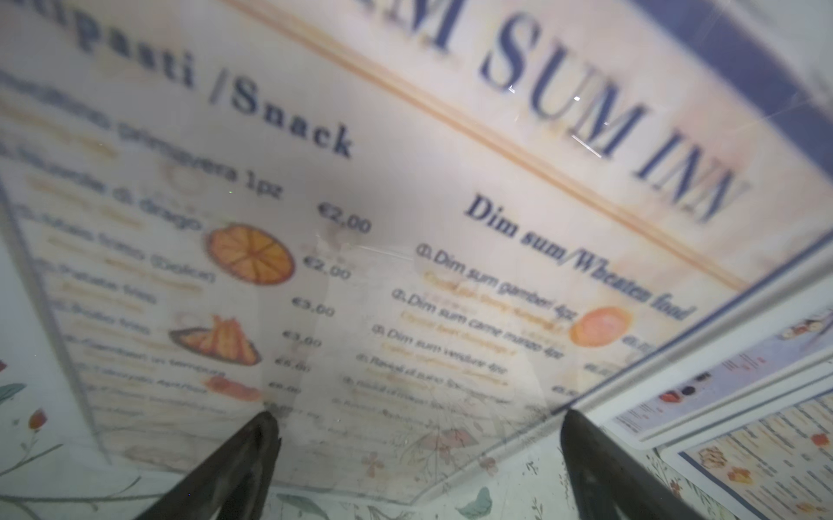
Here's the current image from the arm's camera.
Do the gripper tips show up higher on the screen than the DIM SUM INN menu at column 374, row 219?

no

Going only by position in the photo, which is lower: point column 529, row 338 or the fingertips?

the fingertips

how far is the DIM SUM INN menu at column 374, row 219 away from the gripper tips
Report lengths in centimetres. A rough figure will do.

7

